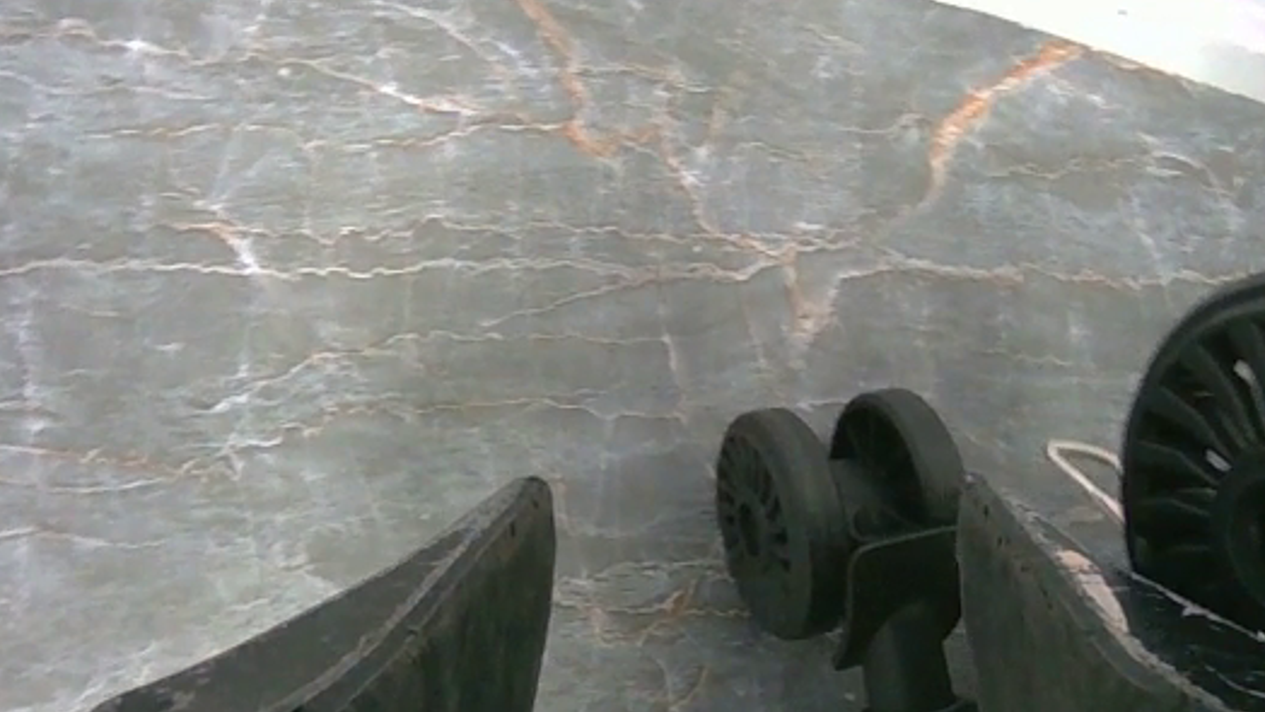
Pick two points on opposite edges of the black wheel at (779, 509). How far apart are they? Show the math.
Actual span ≈ 4.8 cm
Edges: (766, 412), (796, 637)
Span in pixels = sqrt((796 - 766)^2 + (637 - 412)^2) = 227 px
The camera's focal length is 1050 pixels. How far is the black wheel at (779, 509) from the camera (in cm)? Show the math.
Depth = focal length * actual span / span in pixels = 1050 * 4.8 / 227 = 22.2 cm
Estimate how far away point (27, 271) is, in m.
0.221
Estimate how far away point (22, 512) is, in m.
0.211
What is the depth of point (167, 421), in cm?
22.3
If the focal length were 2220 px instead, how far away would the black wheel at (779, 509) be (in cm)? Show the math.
Depth = focal length * actual span / span in pixels = 2220 * 4.8 / 227 = 46.9 cm
